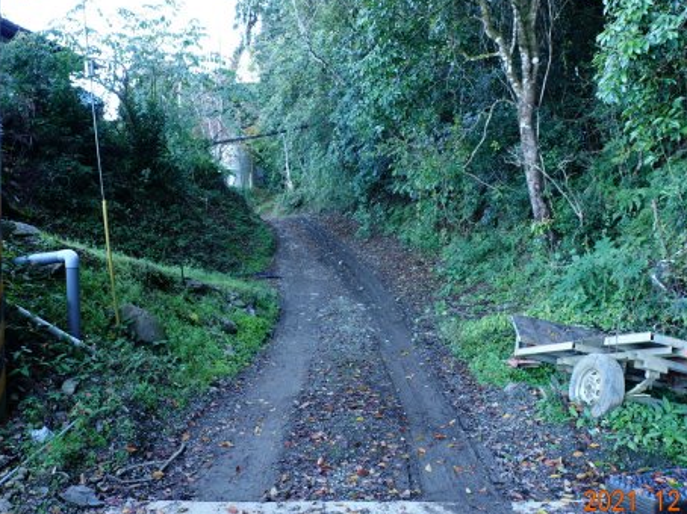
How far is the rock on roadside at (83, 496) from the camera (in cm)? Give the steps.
Endpoints: (60, 496), (98, 496)
True size: about 28.9 cm
Apparent size = 98 - 60 = 38 px
Focal length: about 540 px
Distance from the camera = focal length * true size / apparent size = 540 * 28.9 / 38 = 410.7 cm
